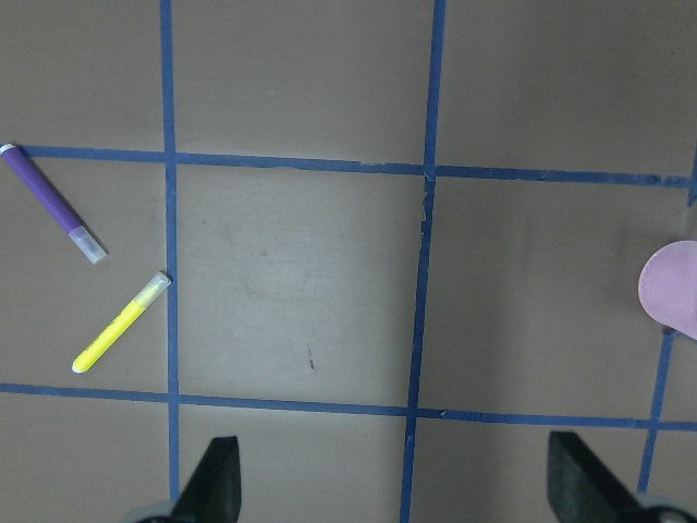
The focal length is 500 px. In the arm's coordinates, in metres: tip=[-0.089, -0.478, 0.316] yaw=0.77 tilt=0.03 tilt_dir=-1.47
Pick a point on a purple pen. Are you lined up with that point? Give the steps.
Purple pen: pixel (47, 195)
Where the gripper would land: (373, 276)
Offset right in the picture ~ -0.302 m
Offset up in the picture ~ 0.085 m
Picture right, in the arm's axes = (cos(yaw), sin(yaw)) = (cos(0.77), sin(0.77)) = (0.718, 0.696)
Picture up, in the arm's axes = (-sin(yaw), cos(yaw)) = (-0.696, 0.718)
Move = offset right * picture right + offset up * picture up = -0.302 * (0.718, 0.696) + 0.085 * (-0.696, 0.718) = (-0.276, -0.149) m
Goal = tip + move = (-0.089, -0.478) + (-0.276, -0.149) = (-0.365, -0.627) m
Length of the move = sqrt((-0.276)**2 + (-0.149)**2) = 0.314 m
Lined up (within 0.02 m)? 0.314 >= 0.02, so no
